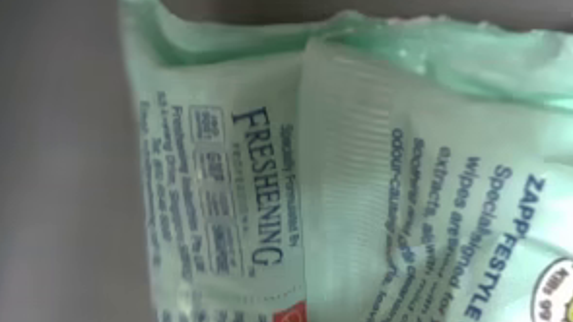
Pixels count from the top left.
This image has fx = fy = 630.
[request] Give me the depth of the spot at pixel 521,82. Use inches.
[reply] Approximately 3.1 in.
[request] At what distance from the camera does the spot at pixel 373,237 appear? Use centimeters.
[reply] 8.0 cm, roughly.
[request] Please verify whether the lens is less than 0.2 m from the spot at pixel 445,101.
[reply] yes
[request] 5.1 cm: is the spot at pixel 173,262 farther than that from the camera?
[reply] yes
